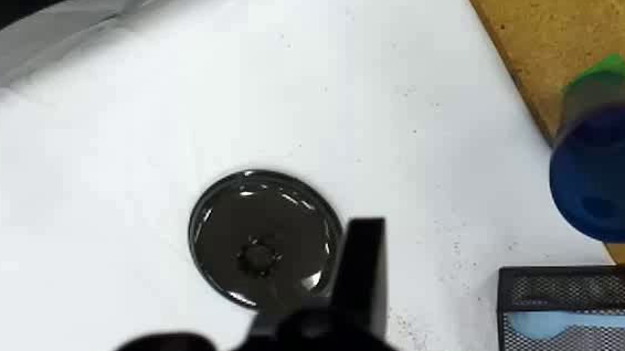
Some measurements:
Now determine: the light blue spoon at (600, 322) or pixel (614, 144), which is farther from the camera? The light blue spoon at (600, 322)
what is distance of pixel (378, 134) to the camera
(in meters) 0.601 m
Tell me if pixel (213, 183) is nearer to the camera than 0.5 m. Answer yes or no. No
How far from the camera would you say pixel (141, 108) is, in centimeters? 64.3 cm
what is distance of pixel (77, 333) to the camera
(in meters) 0.740 m
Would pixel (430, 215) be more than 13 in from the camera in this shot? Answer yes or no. Yes
